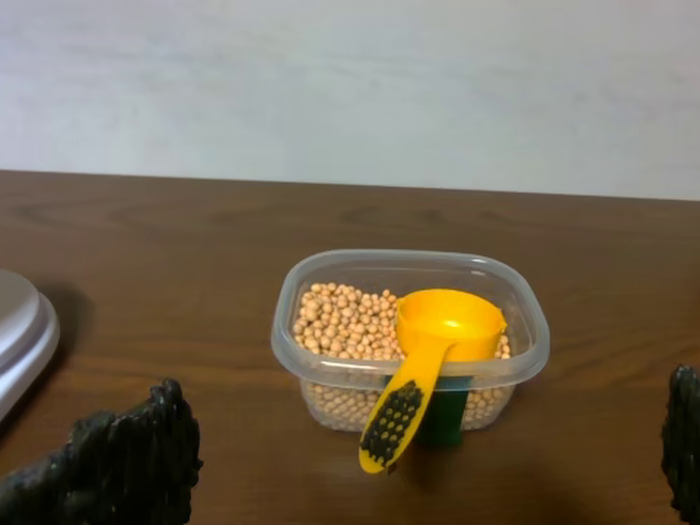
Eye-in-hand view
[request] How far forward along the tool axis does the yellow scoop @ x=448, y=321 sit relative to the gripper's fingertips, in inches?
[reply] roughly 7.4 inches
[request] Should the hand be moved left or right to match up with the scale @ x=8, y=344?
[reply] left
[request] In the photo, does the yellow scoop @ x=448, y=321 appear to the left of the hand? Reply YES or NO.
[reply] NO
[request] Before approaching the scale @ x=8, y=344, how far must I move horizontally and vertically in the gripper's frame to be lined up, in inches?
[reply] 9.6 inches left and 3.5 inches down
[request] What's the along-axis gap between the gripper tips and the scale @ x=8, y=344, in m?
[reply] roughly 0.158 metres
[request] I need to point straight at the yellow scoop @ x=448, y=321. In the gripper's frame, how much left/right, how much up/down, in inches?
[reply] 0.7 inches right and 3.6 inches down
